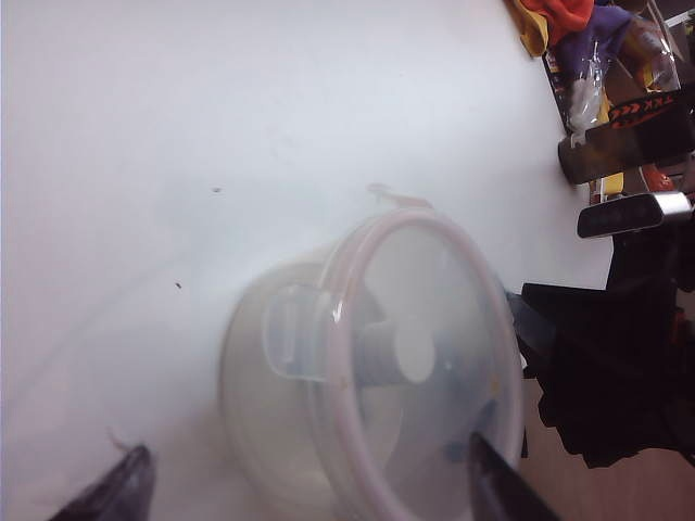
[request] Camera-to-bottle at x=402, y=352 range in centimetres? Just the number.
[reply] 23.8
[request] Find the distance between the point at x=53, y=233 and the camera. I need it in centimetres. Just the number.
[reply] 19.5
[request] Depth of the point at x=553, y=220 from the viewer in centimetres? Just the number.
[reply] 63.9
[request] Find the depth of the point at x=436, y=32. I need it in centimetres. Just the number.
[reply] 49.3
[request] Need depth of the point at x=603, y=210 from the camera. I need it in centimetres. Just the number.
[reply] 35.5
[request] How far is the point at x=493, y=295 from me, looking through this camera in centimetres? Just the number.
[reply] 27.9
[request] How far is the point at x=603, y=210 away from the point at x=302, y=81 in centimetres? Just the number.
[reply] 22.9
